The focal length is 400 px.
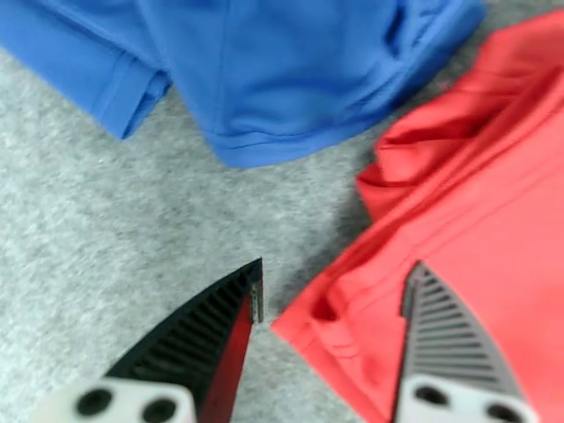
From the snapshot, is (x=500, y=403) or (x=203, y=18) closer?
(x=500, y=403)

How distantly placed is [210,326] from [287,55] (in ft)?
0.306

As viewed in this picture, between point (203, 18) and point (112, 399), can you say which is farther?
point (203, 18)

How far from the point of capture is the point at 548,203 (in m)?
0.142

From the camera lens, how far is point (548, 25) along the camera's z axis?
13.2cm

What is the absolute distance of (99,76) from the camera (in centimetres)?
14.5

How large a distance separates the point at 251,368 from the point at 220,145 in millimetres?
97

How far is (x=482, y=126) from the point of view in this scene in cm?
13.9

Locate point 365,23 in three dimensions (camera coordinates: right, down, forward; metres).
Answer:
(0.031, -0.064, 0.138)

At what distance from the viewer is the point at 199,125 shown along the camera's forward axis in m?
0.144

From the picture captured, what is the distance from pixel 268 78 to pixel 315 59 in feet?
0.058

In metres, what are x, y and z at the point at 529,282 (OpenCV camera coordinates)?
(0.093, 0.027, 0.148)

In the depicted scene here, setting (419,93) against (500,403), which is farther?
(419,93)

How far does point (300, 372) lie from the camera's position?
174mm

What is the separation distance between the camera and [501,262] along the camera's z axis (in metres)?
0.146

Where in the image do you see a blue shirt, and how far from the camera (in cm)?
(265,62), 13.8 cm

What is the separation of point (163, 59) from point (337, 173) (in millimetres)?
76

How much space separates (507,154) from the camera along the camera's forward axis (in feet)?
0.425
